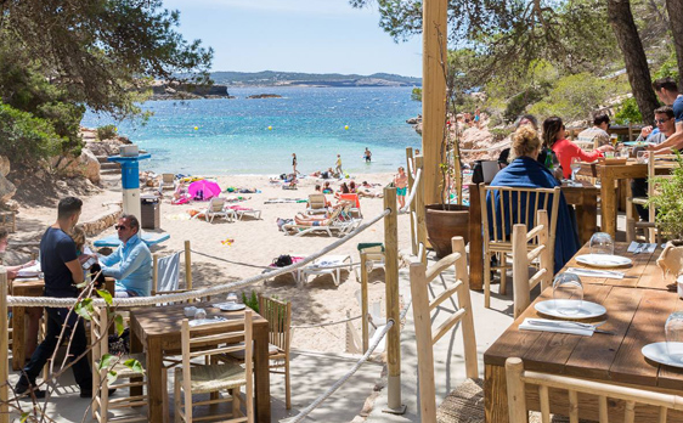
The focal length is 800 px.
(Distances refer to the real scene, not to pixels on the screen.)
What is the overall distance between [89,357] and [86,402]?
11.0 inches

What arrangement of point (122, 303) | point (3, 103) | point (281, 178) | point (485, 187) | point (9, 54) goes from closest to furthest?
point (122, 303)
point (485, 187)
point (9, 54)
point (3, 103)
point (281, 178)

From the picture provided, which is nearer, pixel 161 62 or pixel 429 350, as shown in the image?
pixel 429 350

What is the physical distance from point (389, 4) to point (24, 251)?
7.76 m

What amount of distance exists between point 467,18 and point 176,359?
795 cm

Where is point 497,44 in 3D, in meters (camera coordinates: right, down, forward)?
(2.36, -2.53, 11.95)

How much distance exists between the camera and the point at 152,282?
6.28 metres

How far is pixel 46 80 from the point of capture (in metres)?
21.1

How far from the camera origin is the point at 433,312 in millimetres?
5077

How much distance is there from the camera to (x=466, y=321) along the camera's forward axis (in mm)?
2961

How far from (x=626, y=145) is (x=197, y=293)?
20.5 ft

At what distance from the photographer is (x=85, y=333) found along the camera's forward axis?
5.41m

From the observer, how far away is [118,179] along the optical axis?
89.4 feet

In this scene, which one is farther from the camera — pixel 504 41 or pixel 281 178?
pixel 281 178

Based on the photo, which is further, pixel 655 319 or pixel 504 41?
pixel 504 41

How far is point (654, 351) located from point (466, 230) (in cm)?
402

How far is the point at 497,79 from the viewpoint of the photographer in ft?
40.8

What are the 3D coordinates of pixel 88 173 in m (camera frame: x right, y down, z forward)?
(-7.64, -1.17, 24.07)

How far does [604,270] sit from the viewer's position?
3188 millimetres

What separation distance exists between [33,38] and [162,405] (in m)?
5.51

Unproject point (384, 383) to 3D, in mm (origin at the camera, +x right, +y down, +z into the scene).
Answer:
(221, 874, 4158)

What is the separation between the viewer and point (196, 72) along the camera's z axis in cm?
1065

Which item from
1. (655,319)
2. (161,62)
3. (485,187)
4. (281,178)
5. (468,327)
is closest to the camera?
(655,319)
